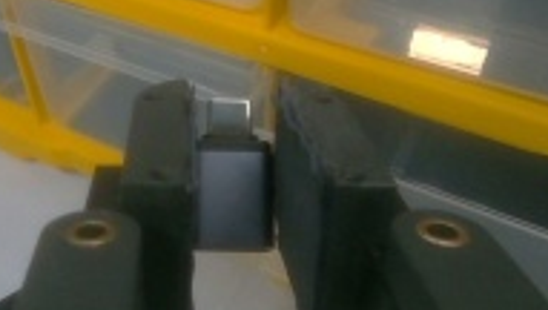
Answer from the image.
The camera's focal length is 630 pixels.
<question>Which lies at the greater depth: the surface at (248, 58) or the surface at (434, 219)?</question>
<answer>The surface at (248, 58).</answer>
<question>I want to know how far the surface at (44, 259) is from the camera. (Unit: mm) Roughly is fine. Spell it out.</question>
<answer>Sixty-three millimetres.</answer>
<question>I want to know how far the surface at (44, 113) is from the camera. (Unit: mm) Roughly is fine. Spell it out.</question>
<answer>Two hundred eighty-six millimetres.</answer>
